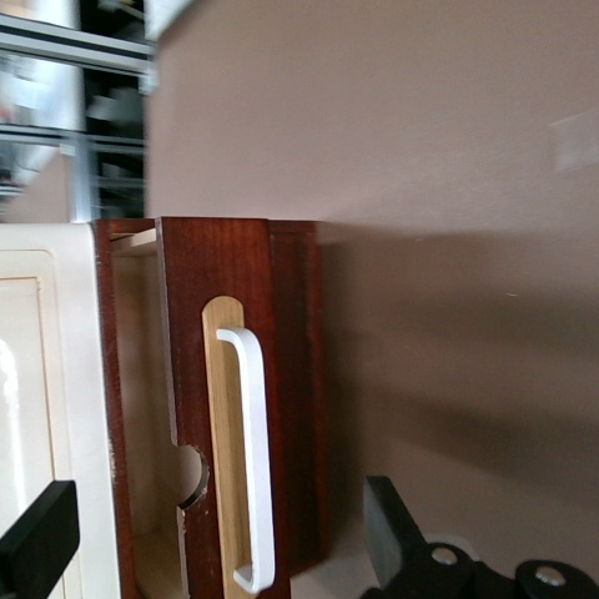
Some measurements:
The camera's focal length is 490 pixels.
[request] On which side, left or right, of the fingers is the handle at [252, 463]?
Options: right | left
[reply] right
[request] Going 46 mm along the direction the fingers point: short of the handle at [252, 463] still?
Options: Yes | No
[reply] Yes
[request] Do the fingers need to come up or go down in the wrist cam's view to aim at the handle at [252, 463]?
Options: down | up
[reply] down
